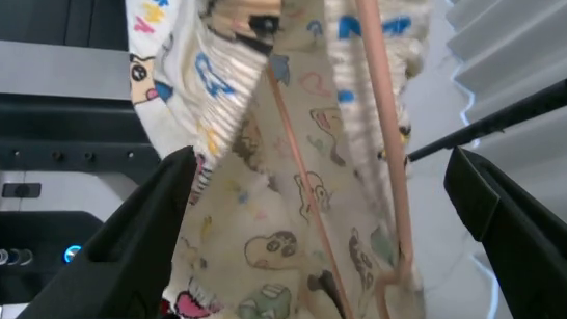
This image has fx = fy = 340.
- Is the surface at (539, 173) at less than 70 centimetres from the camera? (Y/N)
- N
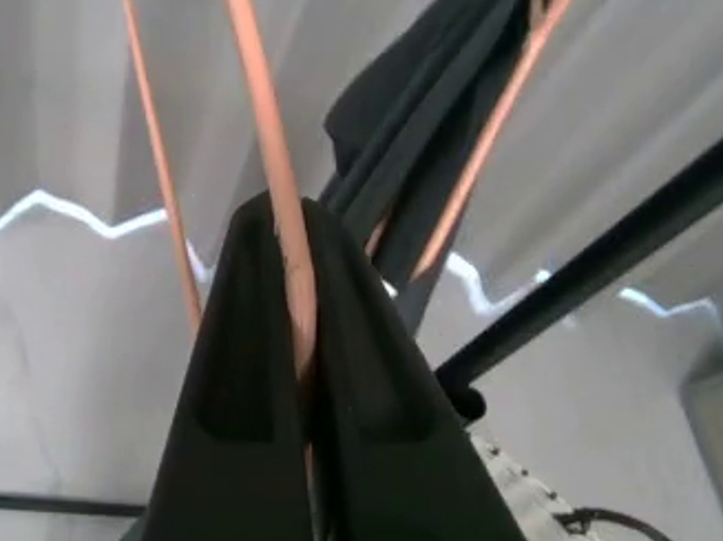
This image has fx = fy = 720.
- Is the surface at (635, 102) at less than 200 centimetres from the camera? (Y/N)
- Y
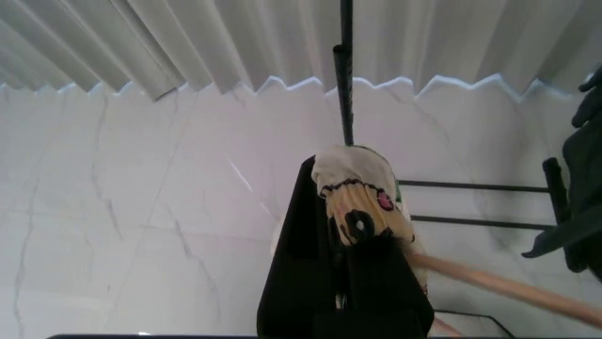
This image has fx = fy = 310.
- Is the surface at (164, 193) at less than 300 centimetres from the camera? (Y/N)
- Y
